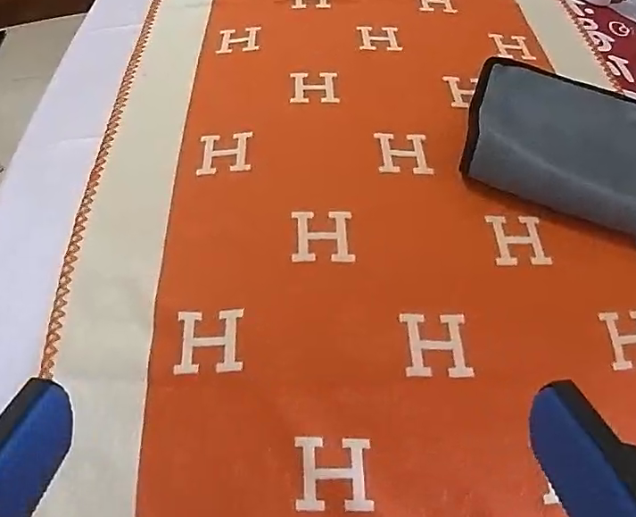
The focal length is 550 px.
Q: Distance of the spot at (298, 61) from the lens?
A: I'd say 53.2 centimeters.
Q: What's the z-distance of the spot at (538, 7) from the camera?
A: Approximately 60.3 centimeters.
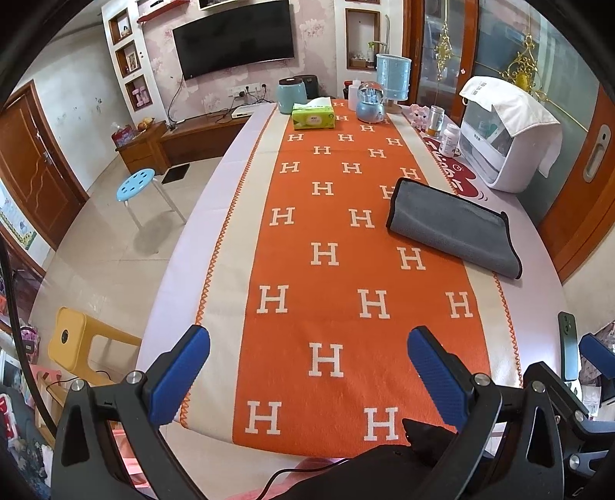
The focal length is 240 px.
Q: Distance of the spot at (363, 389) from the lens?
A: I'd say 26.8 centimeters.
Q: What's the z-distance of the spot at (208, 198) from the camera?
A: Approximately 50.9 centimeters.
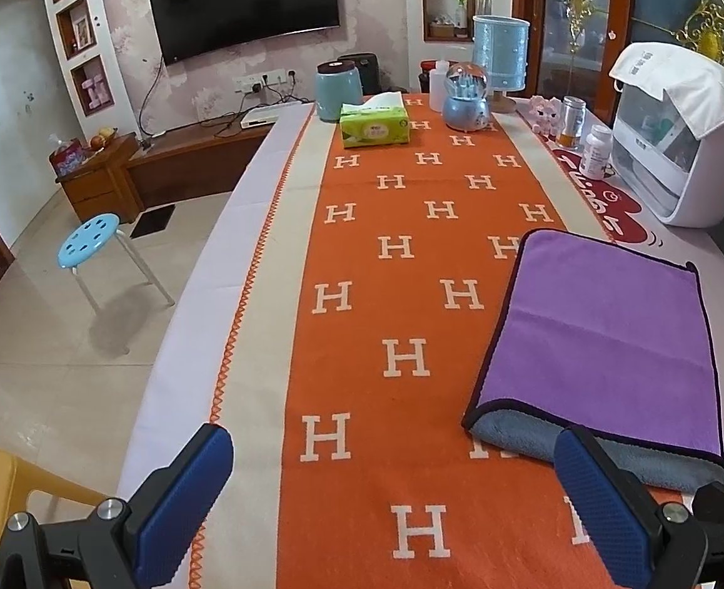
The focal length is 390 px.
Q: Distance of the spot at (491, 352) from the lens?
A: I'd say 37.5 centimeters.
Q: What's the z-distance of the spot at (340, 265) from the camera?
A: Approximately 49.6 centimeters.
